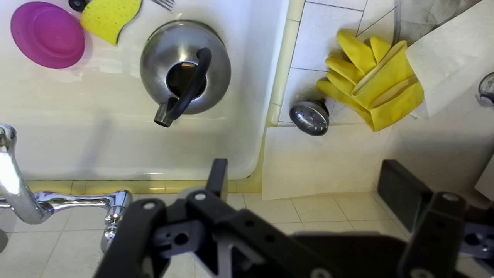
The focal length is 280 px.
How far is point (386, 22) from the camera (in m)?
0.498
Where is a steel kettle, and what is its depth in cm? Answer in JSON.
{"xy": [166, 54], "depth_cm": 53.8}
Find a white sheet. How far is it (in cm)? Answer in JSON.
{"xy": [316, 166], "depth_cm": 63.9}
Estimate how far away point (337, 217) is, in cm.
62.3
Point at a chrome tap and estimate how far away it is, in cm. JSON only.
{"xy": [23, 205], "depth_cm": 35.0}
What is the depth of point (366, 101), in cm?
53.0
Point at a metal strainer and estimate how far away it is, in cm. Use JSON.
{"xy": [308, 119], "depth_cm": 54.0}
